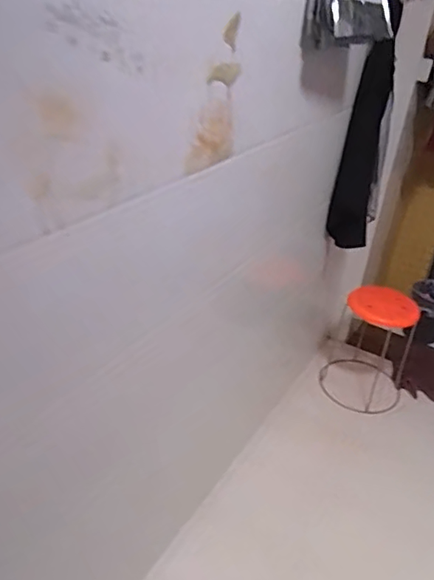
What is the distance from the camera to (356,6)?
1169mm

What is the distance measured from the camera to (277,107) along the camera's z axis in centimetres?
121.5

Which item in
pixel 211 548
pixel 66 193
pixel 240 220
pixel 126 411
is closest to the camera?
pixel 66 193

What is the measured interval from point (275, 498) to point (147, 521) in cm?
46.5

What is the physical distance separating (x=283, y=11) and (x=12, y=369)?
34.02 inches

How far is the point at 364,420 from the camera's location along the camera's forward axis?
2.055 metres

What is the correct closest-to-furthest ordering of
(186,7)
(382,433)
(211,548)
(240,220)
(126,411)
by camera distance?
1. (186,7)
2. (126,411)
3. (240,220)
4. (211,548)
5. (382,433)

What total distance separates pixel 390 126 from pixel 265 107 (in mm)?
783

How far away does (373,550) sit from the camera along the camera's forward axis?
166.1 cm

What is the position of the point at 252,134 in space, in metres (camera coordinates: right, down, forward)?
(0.079, -0.342, 1.160)

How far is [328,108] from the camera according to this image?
4.665 feet

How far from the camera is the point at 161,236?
3.050 feet

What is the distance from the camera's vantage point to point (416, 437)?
1.986m

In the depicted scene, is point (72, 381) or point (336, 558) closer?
point (72, 381)

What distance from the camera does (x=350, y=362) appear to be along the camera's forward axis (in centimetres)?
226.2

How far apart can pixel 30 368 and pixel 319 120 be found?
1017 millimetres

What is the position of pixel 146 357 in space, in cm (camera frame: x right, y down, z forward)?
(-14.1, 13.5, 103.5)

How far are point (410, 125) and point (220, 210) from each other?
124.7 cm

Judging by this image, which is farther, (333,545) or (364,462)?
(364,462)

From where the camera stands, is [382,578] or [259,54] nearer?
[259,54]

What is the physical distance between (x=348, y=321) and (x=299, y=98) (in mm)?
1297

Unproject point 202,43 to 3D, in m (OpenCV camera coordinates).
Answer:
(-0.024, -0.410, 0.886)

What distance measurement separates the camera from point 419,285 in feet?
8.307
